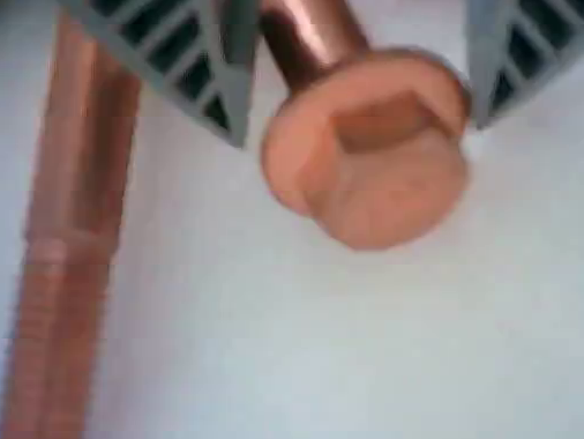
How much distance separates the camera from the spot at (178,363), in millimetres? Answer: 138
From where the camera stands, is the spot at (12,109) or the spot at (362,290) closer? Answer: spot at (12,109)
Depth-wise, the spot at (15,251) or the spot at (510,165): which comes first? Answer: spot at (15,251)
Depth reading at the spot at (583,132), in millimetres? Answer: 157
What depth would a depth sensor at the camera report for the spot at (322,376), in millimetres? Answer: 152
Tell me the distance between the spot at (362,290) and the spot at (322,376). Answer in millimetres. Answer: 28
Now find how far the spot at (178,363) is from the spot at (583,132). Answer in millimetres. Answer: 135
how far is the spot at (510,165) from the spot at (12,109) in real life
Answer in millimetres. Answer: 130
